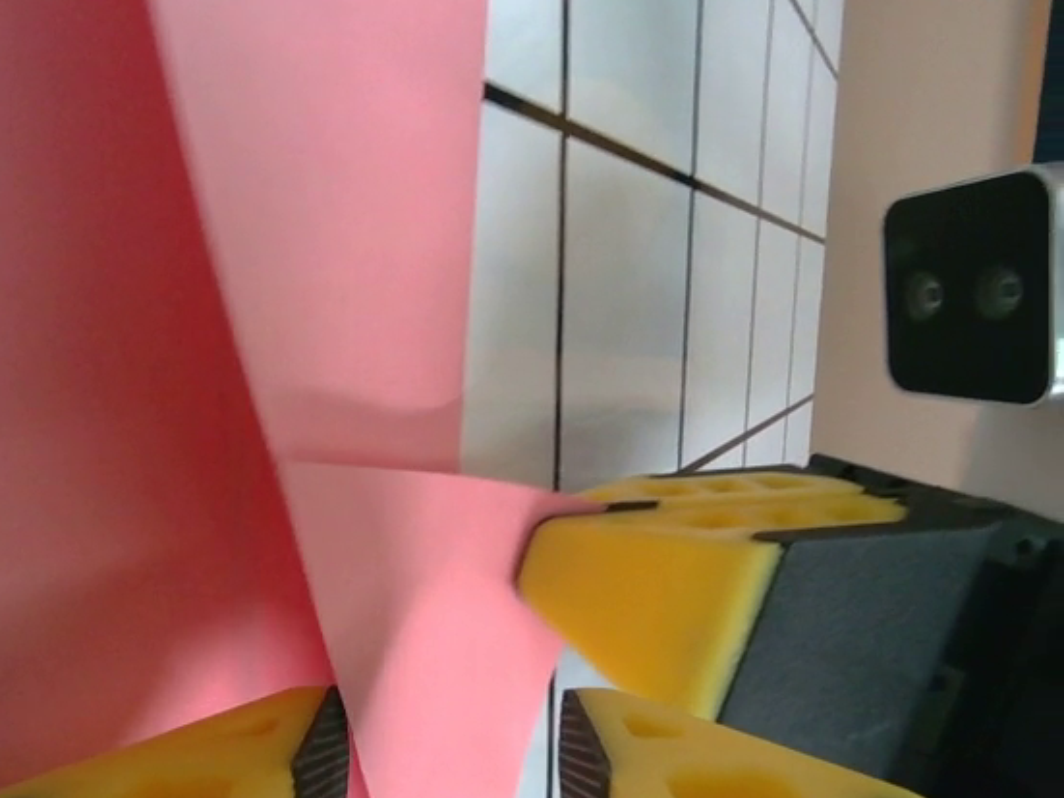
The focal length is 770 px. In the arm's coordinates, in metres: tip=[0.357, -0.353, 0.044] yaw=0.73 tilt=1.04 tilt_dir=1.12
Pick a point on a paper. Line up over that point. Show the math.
Paper: pixel (408, 613)
Where the gripper would land: (262, 662)
Offset right in the picture ≈ 0.034 m
Offset up in the picture ≈ -0.002 m
Picture right, in the arm's axes = (cos(yaw), sin(yaw)) = (cos(0.73), sin(0.73)) = (0.745, 0.667)
Picture up, in the arm's axes = (-sin(yaw), cos(yaw)) = (-0.667, 0.745)
Move = offset right × picture right + offset up × picture up = 0.034 × (0.745, 0.667) + (-0.002) × (-0.667, 0.745) = (0.027, 0.021) m
Goal = tip + move = (0.357, -0.353) + (0.027, 0.021) = (0.384, -0.332) m
Length of the move = √(0.027² + 0.021²) = 0.034 m
Lined up before moving (within 0.02 m)? 0.034 ≥ 0.02, so no
